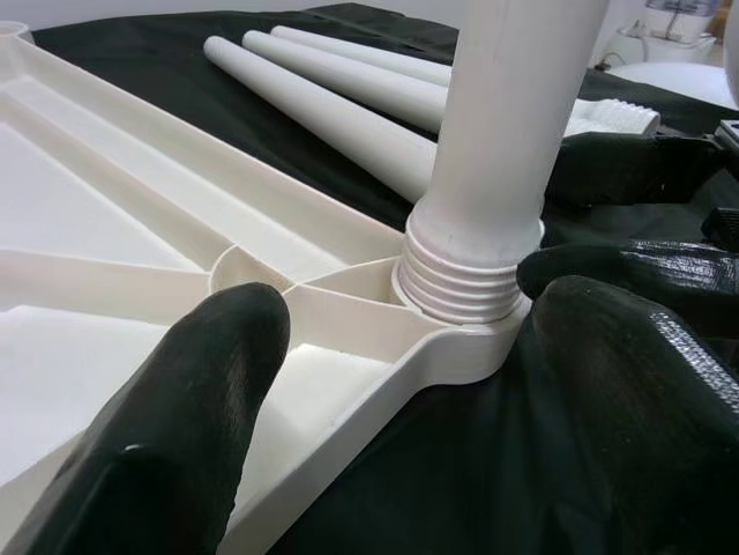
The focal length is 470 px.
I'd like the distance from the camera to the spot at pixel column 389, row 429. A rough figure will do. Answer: The spot at pixel column 389, row 429 sits about 17cm away.
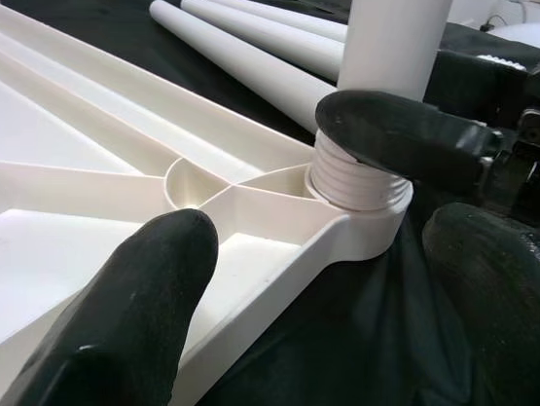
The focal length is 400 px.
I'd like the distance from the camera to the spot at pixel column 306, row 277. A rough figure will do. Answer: The spot at pixel column 306, row 277 sits about 17cm away.
